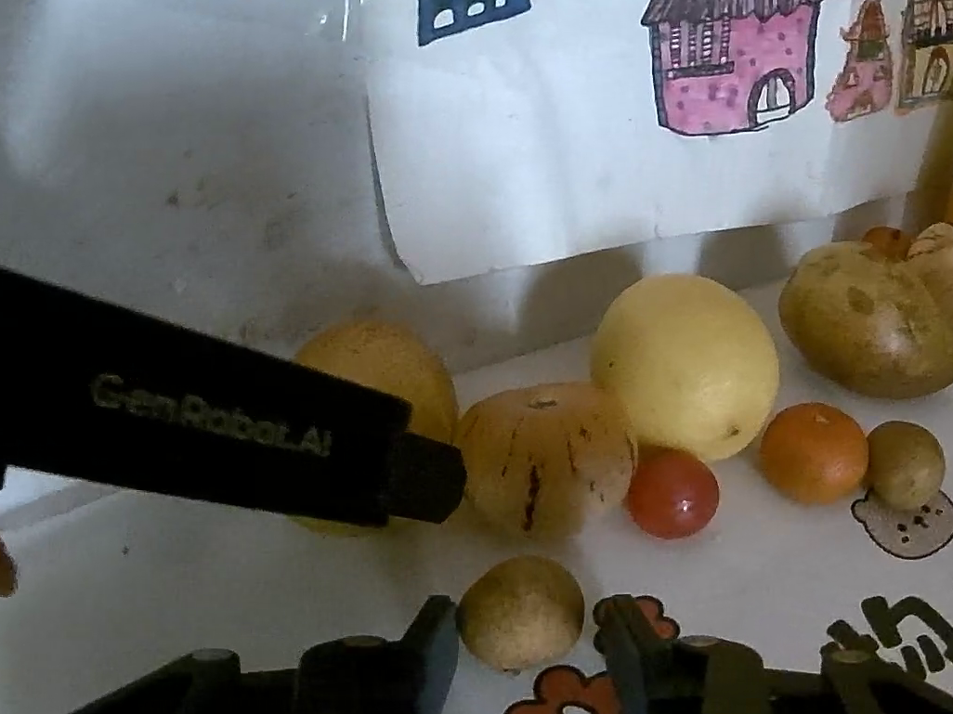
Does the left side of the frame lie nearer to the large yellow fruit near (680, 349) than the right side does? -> No.
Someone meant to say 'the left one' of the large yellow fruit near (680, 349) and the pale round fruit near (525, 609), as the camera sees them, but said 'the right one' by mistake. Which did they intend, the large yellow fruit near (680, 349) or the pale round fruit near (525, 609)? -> The pale round fruit.
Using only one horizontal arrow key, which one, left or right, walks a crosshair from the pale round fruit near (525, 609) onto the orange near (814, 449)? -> Right.
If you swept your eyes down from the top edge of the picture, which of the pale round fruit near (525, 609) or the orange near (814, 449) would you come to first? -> The orange.
